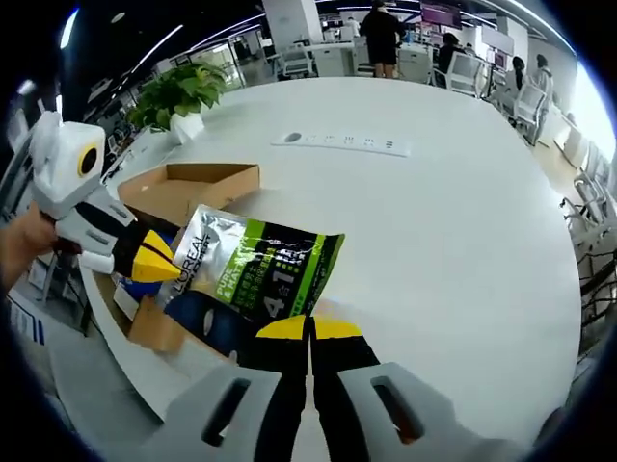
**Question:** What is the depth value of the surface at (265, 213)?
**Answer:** About 0.31 m

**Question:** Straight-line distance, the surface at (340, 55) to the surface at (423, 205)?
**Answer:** About 2.94 m

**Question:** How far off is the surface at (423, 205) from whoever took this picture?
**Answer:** About 0.26 m

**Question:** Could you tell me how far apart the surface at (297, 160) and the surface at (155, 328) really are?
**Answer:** About 0.36 m

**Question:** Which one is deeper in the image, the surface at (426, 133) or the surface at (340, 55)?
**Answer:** The surface at (340, 55)

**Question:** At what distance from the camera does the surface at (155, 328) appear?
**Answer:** About 0.16 m

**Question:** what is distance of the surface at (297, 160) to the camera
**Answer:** About 0.37 m

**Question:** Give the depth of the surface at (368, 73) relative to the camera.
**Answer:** About 2.15 m

